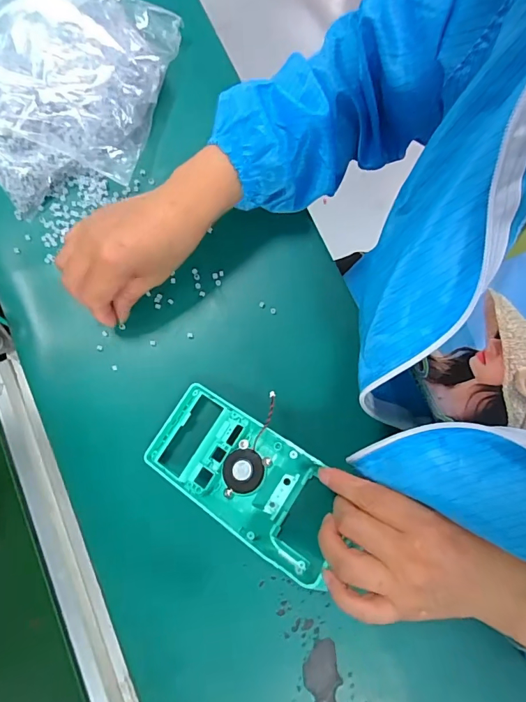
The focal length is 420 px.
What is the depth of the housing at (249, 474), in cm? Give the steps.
Opposite edges: (149, 444), (325, 589)
Real size ≈ 18.7 cm
Size in the image = √((325 - 149)² + (589 - 444)²) = 228 px
Depth = focal length · real size / size in the image = 420 · 18.7 / 228 = 34.4 cm
